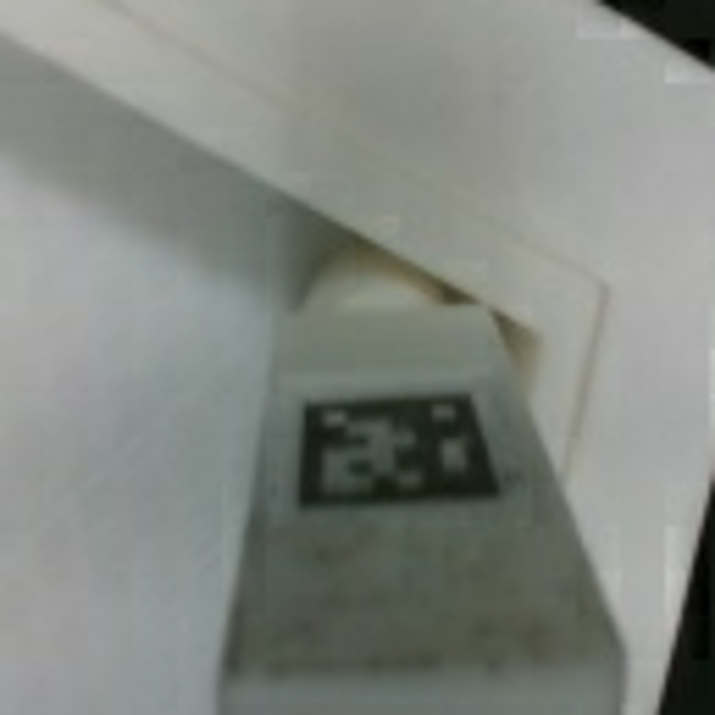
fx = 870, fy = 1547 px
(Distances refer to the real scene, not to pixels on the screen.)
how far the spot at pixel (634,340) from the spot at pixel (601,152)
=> 1.6cm
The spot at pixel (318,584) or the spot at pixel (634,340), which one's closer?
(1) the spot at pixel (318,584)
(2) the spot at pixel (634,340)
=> 1
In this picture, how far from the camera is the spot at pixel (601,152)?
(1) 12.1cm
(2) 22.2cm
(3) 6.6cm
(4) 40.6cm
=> 1
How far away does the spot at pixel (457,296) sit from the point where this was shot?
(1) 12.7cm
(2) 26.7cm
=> 1
